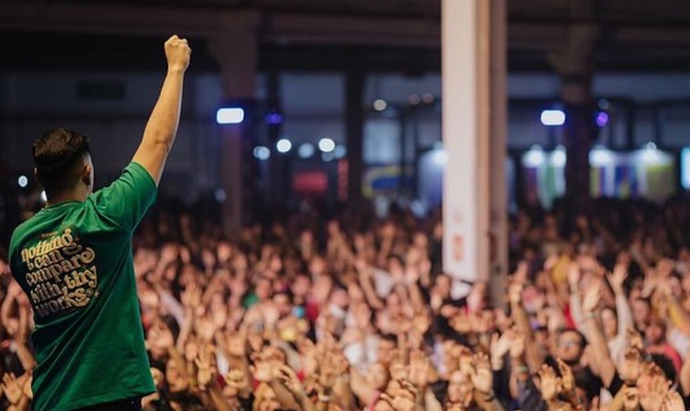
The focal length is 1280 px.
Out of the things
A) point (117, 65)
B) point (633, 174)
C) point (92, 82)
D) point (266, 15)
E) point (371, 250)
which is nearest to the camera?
point (371, 250)

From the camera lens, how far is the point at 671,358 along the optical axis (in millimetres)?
7919

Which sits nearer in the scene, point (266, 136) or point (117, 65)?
point (117, 65)

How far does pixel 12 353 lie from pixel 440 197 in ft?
82.4

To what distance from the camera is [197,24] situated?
1841cm

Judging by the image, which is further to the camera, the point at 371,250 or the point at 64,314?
the point at 371,250

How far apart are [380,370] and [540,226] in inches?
427

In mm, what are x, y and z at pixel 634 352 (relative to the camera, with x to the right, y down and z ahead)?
(1561, 790, 6889)

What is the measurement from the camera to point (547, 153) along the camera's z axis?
3120 cm

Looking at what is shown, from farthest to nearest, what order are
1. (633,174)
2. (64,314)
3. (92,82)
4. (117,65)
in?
(92,82), (633,174), (117,65), (64,314)

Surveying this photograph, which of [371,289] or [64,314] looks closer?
[64,314]

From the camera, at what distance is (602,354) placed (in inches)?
312

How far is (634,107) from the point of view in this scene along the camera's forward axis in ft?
113

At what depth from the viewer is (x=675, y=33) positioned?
21.2 metres

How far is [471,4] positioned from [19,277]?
7913 millimetres

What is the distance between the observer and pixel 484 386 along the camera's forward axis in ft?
21.6

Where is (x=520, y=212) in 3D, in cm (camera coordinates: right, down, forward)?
(259, 10, 1896)

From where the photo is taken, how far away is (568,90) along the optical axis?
20.3 meters

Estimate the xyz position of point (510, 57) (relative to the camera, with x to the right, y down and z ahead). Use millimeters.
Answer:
(3175, -2830, 24561)

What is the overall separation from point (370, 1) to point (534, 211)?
4.35 metres

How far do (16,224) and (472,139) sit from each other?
10400 mm

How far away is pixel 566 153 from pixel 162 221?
23.6ft

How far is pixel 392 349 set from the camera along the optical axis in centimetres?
830
